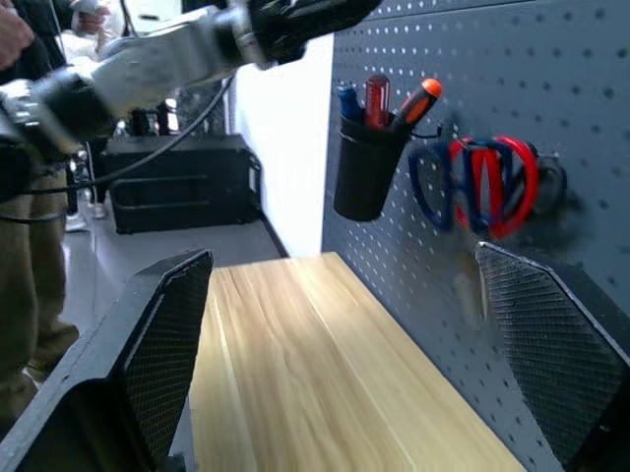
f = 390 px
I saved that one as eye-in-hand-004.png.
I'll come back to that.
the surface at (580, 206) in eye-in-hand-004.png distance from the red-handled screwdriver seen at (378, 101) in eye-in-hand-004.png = 19.4 cm
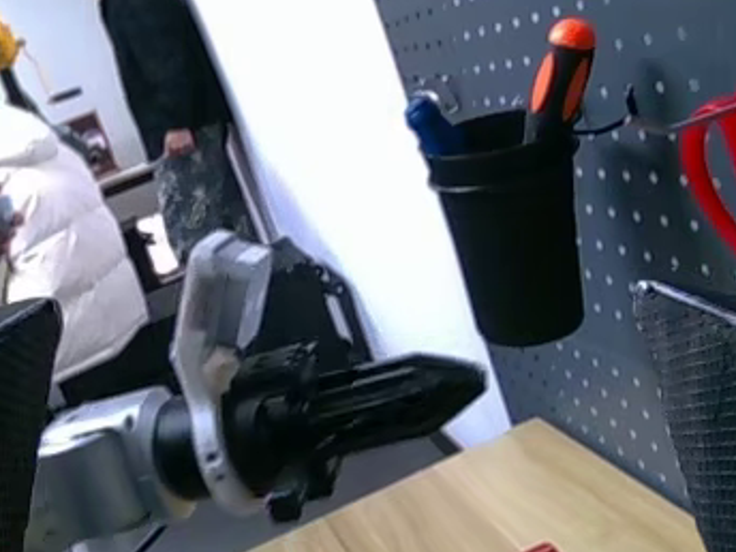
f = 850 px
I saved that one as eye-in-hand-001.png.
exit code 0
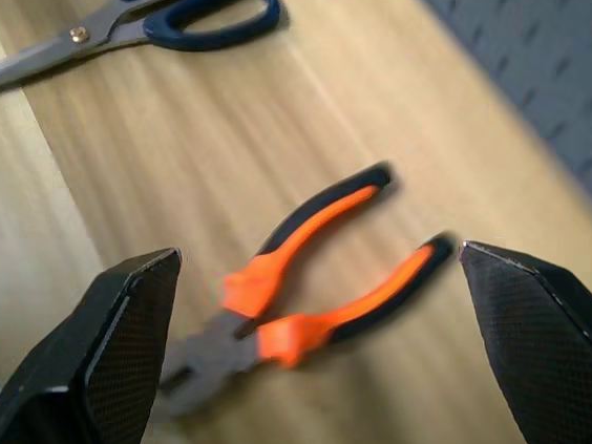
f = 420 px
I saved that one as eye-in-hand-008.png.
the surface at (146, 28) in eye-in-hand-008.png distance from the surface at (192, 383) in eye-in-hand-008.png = 18.3 cm
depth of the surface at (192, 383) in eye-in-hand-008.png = 15.3 cm
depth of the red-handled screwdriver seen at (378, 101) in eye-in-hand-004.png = 37.3 cm
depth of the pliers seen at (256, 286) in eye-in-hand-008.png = 16.6 cm
